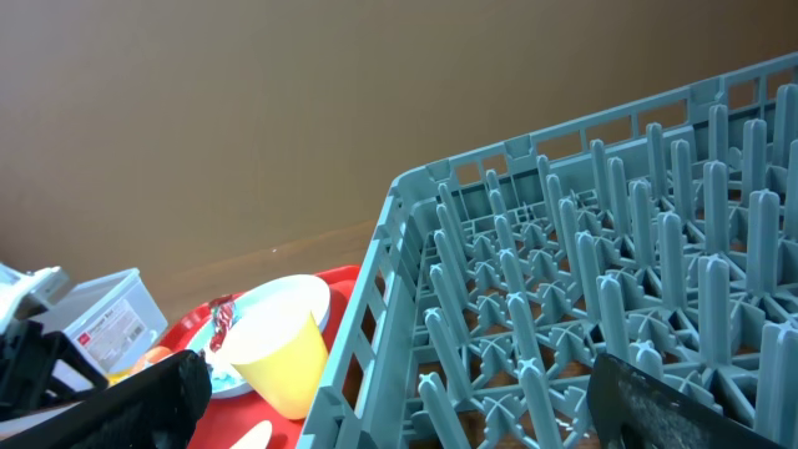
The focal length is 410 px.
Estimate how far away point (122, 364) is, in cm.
49.9
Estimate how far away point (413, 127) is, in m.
0.595
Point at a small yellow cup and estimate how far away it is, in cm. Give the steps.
Position in the image: (272, 348)
Endpoints: (253, 387), (314, 322)
Size in the image = √((314 − 253)² + (387 − 322)²) = 89 px
Real size ≈ 6.6 cm
Distance from the camera = focal length × real size ÷ size in the image = 410 × 6.6 ÷ 89 = 30.4 cm
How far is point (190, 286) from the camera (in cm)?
71.2
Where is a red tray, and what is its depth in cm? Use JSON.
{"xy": [233, 413], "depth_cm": 36.4}
